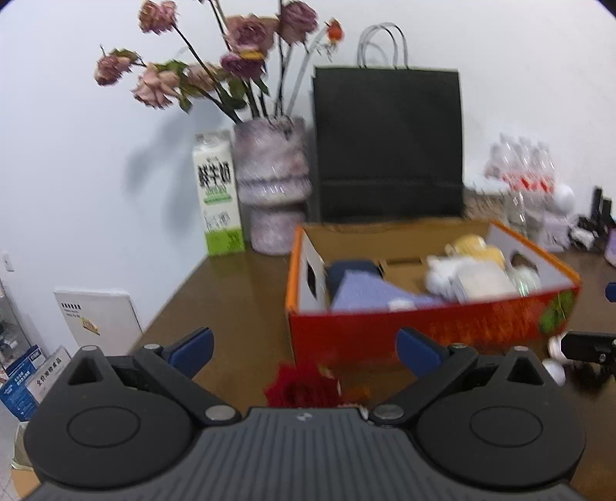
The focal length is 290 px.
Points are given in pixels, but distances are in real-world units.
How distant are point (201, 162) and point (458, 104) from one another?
1.488ft

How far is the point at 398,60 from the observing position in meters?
0.45

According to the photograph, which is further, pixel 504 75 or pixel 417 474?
pixel 504 75

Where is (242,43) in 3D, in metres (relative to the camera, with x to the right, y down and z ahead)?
(-0.082, -0.279, 0.292)

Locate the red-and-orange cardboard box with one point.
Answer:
[424, 328]

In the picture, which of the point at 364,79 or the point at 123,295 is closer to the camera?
the point at 364,79

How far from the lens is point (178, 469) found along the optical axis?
3.9cm

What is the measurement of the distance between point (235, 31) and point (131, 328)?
846 millimetres

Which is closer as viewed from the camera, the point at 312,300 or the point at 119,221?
the point at 312,300

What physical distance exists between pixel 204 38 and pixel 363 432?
0.68 meters

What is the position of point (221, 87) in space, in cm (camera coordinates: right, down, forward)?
(-13.7, -27.7, 39.4)

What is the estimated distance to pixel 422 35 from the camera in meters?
0.42

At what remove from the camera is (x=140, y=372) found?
78 mm

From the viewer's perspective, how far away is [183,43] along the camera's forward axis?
45.6 centimetres

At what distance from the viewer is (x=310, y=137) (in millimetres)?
500

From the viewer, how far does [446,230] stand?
416mm

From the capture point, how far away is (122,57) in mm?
314

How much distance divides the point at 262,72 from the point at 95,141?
530 mm
